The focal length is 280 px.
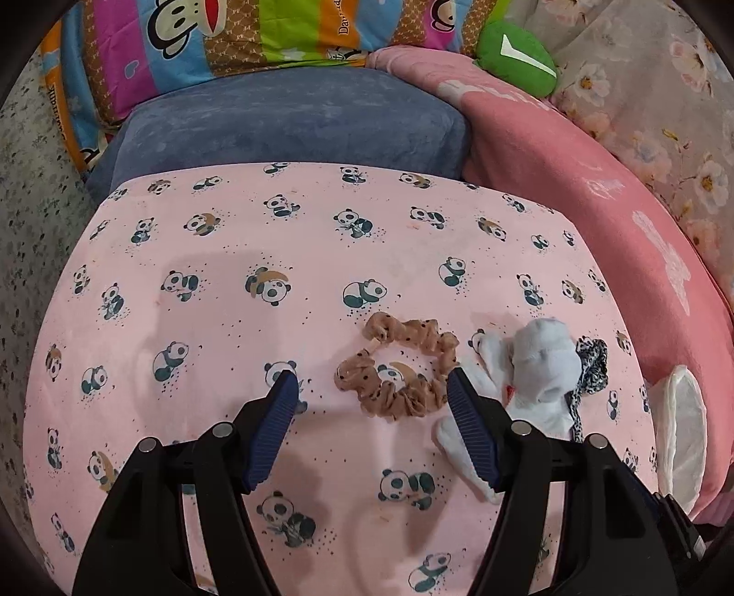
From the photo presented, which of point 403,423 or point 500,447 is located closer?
point 500,447

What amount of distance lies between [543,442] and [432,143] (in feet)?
1.90

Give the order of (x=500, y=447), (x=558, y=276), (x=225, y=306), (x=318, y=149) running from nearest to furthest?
(x=500, y=447) → (x=225, y=306) → (x=558, y=276) → (x=318, y=149)

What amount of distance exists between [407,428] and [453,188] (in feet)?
0.85

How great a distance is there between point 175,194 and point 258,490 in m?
0.29

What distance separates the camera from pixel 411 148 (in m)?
0.49

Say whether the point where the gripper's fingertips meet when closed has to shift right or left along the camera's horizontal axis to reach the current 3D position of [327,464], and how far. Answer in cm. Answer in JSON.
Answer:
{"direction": "left", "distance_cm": 2.6}

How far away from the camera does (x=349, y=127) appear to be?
400mm

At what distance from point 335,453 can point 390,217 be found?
197mm

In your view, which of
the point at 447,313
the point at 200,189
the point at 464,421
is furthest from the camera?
the point at 200,189

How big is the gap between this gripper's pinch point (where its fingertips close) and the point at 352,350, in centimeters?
4.9

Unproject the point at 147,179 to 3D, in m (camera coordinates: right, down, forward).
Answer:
(-0.282, -0.152, 0.242)

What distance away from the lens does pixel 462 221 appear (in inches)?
10.52

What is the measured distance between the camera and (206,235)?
0.21 metres

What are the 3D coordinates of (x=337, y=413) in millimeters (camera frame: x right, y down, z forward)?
(-21, 66, 155)

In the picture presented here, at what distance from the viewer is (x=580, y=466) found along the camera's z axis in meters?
0.06

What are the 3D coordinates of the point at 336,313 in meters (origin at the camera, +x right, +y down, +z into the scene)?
(-0.025, 0.009, 0.190)

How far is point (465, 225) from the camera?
0.867 ft

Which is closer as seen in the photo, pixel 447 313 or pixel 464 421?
pixel 464 421

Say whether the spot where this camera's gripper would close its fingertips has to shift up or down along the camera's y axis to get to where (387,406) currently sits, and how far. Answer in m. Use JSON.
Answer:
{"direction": "down", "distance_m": 0.028}

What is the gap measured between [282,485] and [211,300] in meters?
0.13

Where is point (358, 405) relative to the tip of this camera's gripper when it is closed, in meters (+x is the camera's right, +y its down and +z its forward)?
(-0.009, 0.027, 0.030)

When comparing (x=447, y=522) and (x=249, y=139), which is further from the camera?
(x=249, y=139)

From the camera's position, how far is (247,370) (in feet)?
0.52

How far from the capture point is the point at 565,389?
14.5cm

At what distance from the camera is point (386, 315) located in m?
0.19

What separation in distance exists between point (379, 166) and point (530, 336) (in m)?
0.43
